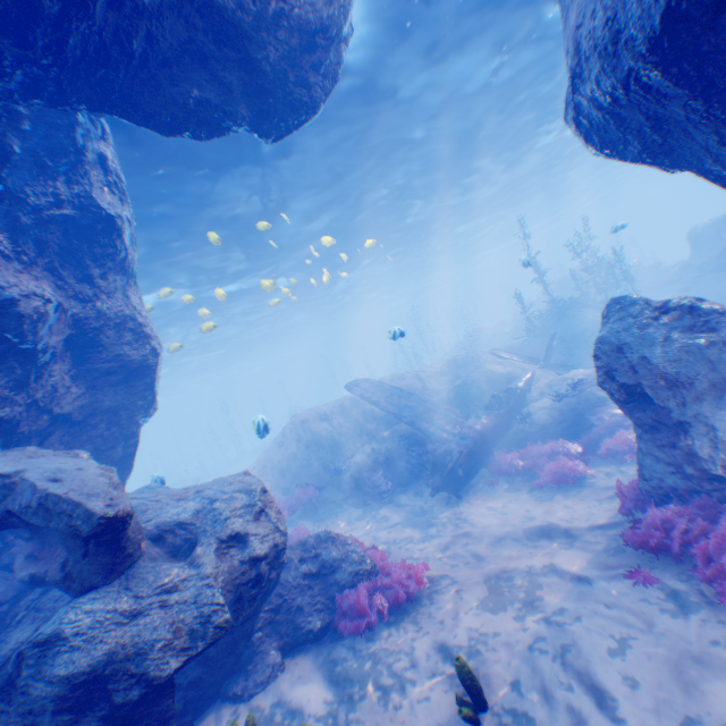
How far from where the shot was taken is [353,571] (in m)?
7.43

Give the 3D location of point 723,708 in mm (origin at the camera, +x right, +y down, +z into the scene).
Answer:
(3434, 3293, 3461)

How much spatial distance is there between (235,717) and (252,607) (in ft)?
5.00

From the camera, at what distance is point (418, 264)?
142 ft

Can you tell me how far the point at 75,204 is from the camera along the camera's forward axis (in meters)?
7.32

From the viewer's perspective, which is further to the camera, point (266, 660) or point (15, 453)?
point (266, 660)

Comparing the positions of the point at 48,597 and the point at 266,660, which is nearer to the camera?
the point at 48,597

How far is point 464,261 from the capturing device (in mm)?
56031

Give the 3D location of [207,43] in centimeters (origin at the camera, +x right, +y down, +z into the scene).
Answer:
(-251, -513, 583)

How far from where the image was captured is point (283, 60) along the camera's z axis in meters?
6.32

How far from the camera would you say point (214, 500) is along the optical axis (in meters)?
6.58

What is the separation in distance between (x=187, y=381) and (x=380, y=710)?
53089 millimetres

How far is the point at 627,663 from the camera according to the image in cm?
420

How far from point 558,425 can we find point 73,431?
14.1m

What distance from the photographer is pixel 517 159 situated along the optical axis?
24312mm

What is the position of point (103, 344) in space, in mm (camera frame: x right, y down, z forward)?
(-5858, -423, 8203)

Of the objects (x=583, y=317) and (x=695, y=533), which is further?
(x=583, y=317)

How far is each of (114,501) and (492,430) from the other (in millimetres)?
11648

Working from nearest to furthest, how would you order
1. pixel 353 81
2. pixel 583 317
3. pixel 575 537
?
pixel 575 537
pixel 353 81
pixel 583 317

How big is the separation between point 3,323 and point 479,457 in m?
12.4

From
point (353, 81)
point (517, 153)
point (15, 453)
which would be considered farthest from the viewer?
point (517, 153)

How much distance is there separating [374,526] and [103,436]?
8.13 meters

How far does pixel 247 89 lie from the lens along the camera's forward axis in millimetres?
6578
